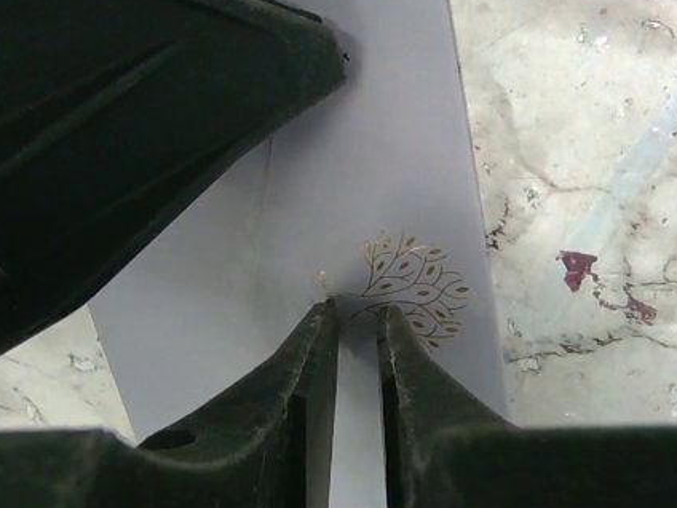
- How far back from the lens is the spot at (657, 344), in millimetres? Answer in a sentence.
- Relative to the camera, the spot at (657, 344) sits at a depth of 135 millimetres.
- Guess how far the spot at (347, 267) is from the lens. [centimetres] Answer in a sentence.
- Relative to the camera, the spot at (347, 267) sits at a depth of 15.0 centimetres.
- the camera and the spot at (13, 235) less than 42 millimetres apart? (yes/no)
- No.
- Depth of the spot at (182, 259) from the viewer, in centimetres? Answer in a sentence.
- Looking through the camera, the spot at (182, 259) is about 16.3 centimetres away.
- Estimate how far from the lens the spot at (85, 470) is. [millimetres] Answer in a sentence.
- The spot at (85, 470) has a depth from the camera of 36 millimetres.
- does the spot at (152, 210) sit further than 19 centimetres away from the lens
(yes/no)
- No.
